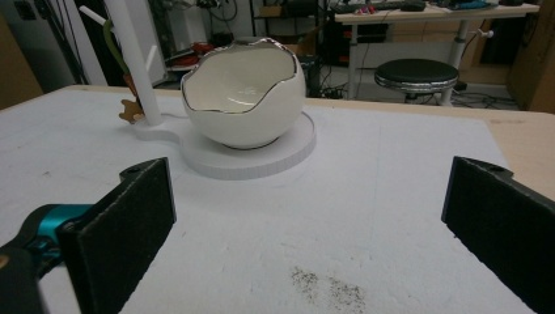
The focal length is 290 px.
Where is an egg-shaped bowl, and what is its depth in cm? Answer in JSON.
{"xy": [245, 98], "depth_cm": 35.2}
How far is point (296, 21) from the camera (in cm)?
277.9
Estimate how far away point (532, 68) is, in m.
1.67
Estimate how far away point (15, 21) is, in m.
1.66
